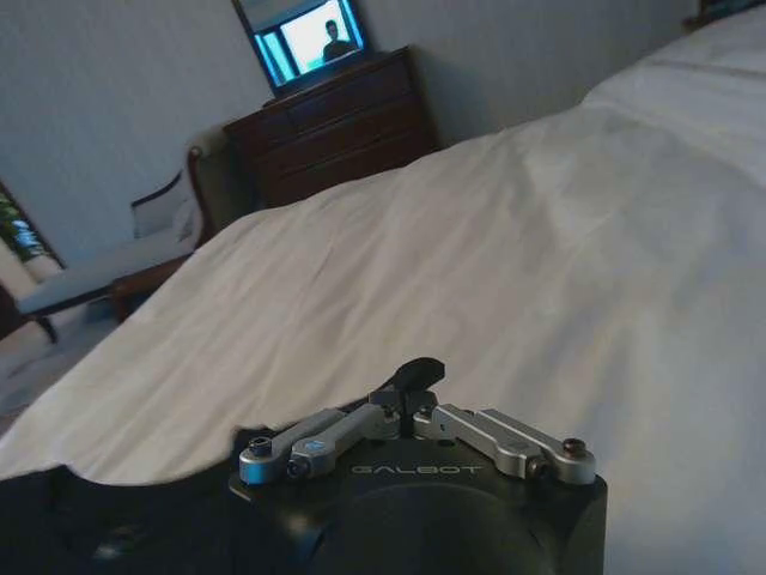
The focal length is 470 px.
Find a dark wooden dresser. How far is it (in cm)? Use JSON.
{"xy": [363, 125], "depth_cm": 262.5}
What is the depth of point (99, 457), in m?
0.541
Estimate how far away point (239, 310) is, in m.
0.755
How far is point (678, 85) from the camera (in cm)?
79.6
